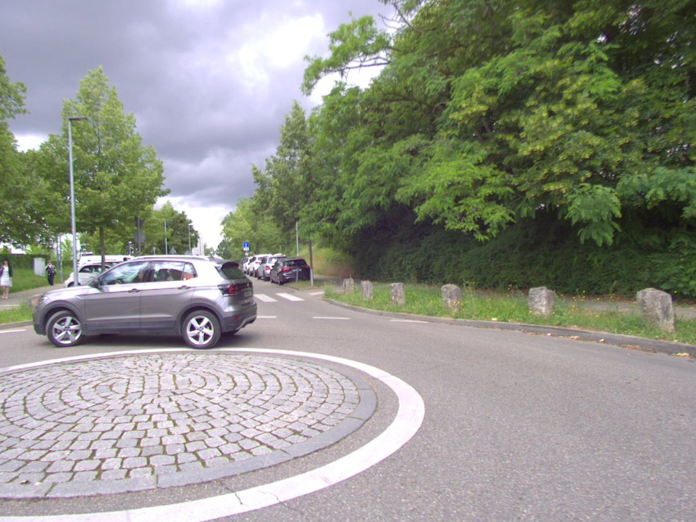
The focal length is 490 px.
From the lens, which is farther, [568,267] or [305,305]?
[305,305]

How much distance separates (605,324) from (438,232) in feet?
35.5

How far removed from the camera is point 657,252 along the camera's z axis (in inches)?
469

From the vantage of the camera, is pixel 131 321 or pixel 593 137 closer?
pixel 131 321

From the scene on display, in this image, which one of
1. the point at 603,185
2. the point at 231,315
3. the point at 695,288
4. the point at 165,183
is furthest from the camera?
the point at 165,183

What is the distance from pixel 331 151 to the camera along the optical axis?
2302 centimetres

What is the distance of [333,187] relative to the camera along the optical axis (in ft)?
73.3

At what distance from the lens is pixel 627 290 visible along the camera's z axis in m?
12.6

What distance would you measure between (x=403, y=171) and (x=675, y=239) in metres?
8.60

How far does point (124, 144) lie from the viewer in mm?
20023

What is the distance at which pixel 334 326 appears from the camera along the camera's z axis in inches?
408

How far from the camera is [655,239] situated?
40.3 feet

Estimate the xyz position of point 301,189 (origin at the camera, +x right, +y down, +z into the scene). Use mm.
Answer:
(-2246, -3328, 23390)

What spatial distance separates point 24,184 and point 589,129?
4304 cm

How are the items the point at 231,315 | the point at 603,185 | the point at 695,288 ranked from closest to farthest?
1. the point at 231,315
2. the point at 603,185
3. the point at 695,288

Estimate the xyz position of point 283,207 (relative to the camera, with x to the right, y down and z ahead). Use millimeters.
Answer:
(-3079, -2478, 23269)

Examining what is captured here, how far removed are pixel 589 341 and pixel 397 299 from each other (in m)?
5.70

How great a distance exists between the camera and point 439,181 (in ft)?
41.3

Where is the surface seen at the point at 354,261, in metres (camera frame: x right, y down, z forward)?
(0.31, 0.03, 28.73)

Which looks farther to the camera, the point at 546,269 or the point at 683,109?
the point at 546,269

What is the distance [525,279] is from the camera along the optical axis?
50.1ft

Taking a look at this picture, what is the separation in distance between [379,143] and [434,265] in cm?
518

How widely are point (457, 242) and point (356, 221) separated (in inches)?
175
